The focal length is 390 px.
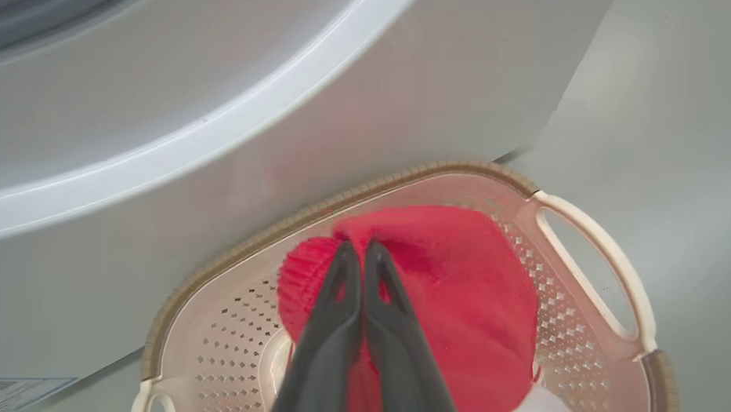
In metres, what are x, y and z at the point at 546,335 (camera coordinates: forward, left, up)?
(0.293, -0.135, -0.097)

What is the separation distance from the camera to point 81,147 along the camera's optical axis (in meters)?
0.167

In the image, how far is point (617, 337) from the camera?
0.729 ft

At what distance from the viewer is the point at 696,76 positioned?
44.3cm

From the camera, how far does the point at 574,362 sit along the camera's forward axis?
0.866ft

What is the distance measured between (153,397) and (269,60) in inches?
8.02

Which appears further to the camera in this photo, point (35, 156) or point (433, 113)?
point (433, 113)

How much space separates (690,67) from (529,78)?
1.068 feet

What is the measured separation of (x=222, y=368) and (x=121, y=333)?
97mm

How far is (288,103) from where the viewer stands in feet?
0.614

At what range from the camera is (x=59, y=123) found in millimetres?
154

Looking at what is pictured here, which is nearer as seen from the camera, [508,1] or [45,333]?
[508,1]

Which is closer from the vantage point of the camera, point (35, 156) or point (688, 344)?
point (35, 156)

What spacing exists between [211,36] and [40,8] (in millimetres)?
58

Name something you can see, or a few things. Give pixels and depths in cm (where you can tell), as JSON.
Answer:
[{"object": "clothes", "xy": [467, 302]}, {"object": "basket", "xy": [406, 177], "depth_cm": 26.1}]

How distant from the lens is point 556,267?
0.835 ft

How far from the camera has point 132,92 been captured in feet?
0.520

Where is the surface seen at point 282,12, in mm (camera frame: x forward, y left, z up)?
(161, 36, 84)
